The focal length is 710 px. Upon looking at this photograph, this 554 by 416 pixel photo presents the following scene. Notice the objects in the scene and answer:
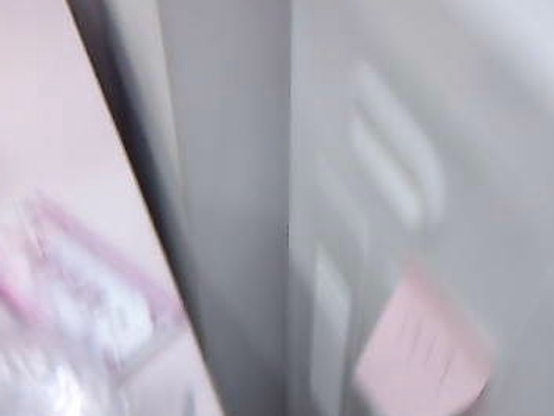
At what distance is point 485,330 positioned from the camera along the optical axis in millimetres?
292

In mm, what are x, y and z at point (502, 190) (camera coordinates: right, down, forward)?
(82, -6, 253)

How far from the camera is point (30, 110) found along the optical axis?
1.714 ft

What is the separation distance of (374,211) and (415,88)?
9.1 cm

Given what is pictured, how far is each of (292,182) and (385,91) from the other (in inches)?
6.76

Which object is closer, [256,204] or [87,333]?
[87,333]

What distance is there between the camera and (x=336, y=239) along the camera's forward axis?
435 mm

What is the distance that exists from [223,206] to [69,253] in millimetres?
133

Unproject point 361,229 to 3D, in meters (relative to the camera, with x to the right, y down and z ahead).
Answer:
(0.047, 0.012, 0.393)

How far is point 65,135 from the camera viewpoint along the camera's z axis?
506 millimetres

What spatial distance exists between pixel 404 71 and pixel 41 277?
0.788ft

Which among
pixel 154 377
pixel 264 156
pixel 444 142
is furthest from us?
pixel 264 156

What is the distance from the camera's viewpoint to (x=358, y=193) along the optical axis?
1.250 feet

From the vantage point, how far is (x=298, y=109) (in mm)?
429

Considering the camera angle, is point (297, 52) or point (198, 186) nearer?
point (297, 52)

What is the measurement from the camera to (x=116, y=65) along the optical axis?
703mm

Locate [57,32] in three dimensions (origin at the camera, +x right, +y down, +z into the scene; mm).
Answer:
(-173, -139, 586)

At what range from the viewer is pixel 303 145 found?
1.440 ft

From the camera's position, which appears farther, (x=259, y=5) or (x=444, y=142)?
(x=259, y=5)

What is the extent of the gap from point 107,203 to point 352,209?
0.164 meters

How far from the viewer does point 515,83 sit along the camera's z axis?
23.1 cm

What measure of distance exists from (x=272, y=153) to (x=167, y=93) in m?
0.086

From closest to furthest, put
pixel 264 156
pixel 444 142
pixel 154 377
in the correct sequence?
pixel 444 142 → pixel 154 377 → pixel 264 156
